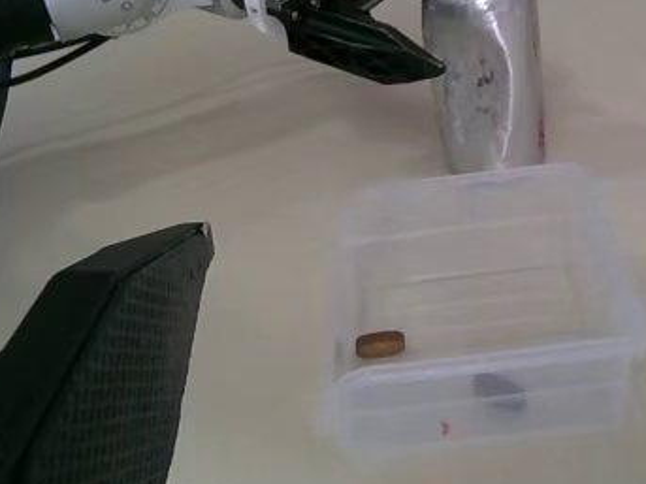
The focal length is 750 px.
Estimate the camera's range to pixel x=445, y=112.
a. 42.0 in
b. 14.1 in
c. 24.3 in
b
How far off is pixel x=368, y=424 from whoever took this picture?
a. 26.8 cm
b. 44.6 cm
a
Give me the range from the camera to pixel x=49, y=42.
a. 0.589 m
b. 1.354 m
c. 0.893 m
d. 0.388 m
d
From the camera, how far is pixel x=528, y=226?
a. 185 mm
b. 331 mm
b
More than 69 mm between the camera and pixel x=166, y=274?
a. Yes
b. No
a
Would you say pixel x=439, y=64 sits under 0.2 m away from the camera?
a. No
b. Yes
a
